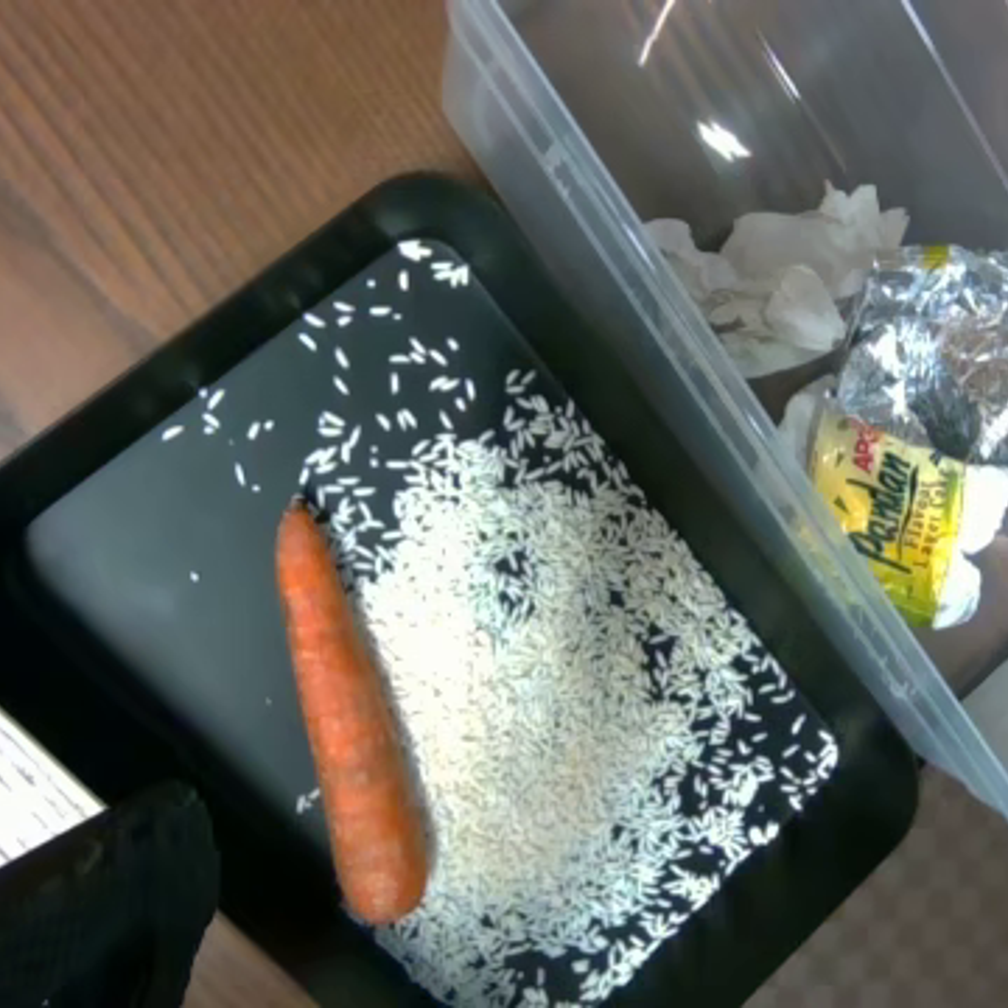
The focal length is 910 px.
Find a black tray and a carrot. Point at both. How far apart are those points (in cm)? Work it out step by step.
Black tray: pixel (26, 611), depth ≈ 26.5 cm
Carrot: pixel (351, 726), depth ≈ 27.3 cm
Gap across the image ≈ 10.0 cm
Depth gap = 27.3 − 26.5 = 0.8 cm
Total distance = √(gap across the image² + depth gap²) = √(10.0² + 0.8²) = 10.0 cm
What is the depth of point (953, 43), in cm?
26.5
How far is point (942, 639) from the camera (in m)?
0.358
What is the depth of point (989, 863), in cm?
37.3
